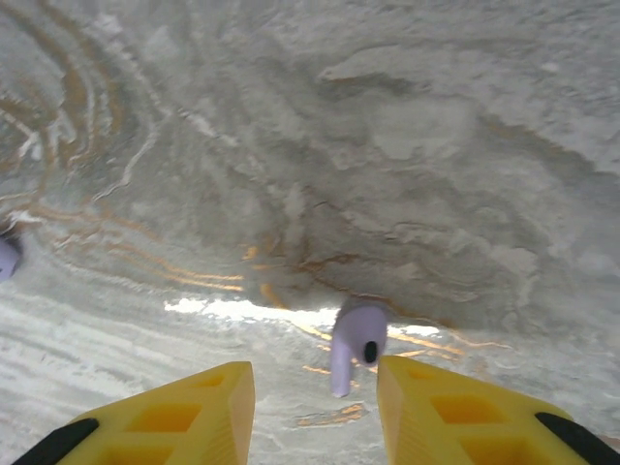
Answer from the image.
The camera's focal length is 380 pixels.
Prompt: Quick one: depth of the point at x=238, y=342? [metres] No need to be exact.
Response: 0.12 m

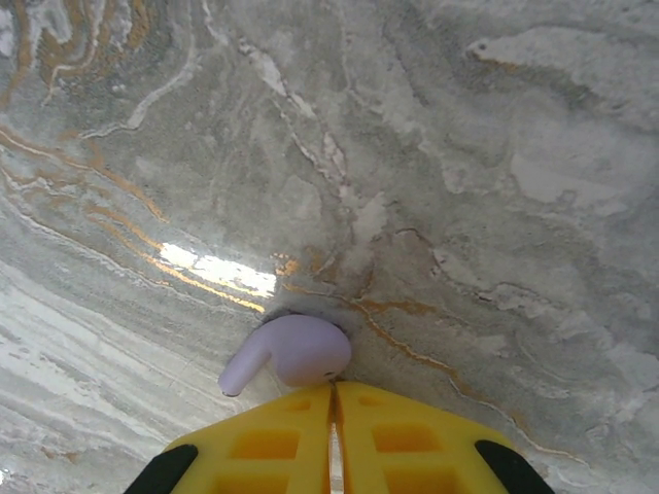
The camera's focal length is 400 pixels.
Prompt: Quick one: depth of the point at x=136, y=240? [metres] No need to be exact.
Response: 0.09 m

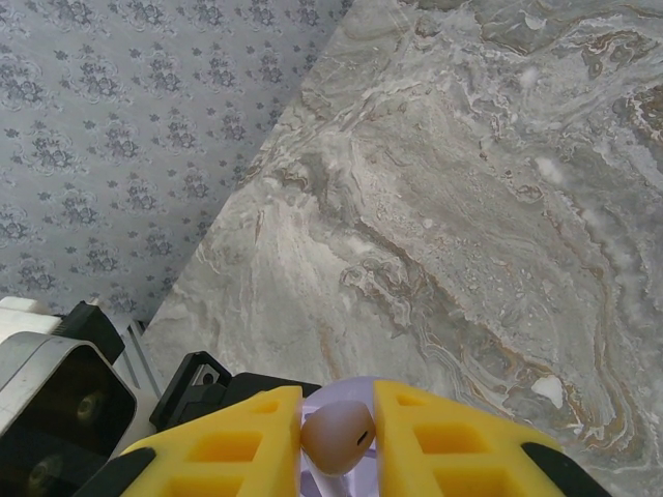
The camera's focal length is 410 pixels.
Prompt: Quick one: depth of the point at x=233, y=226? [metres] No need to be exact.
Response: 0.61 m

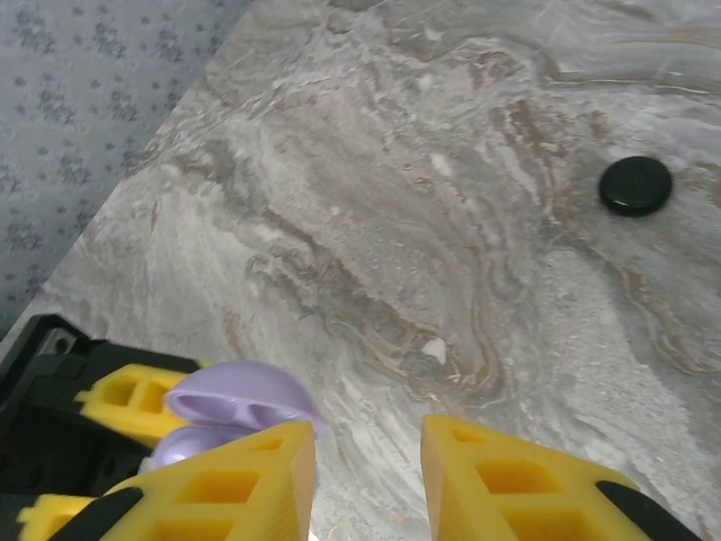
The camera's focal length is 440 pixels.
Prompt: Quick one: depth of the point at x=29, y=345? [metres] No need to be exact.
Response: 0.16 m

